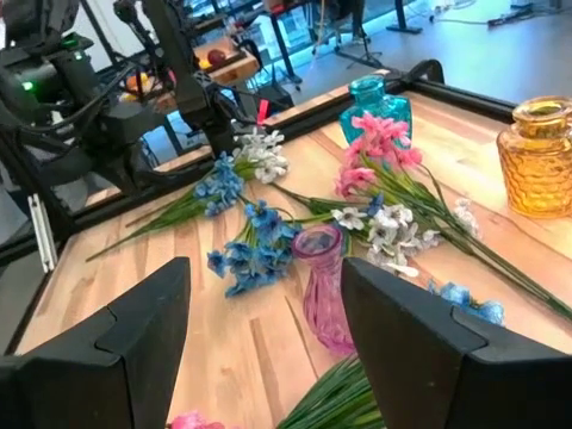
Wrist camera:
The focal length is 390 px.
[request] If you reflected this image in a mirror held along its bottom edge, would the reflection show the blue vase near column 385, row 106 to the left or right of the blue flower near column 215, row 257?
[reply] Right
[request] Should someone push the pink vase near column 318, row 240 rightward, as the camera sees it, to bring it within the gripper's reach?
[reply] No
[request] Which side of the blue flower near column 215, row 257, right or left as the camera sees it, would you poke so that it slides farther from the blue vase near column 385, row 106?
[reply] Right
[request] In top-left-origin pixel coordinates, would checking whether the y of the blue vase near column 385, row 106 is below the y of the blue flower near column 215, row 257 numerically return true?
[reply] Yes
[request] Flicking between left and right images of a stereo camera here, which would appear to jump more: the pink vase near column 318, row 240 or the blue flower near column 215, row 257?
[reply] The pink vase
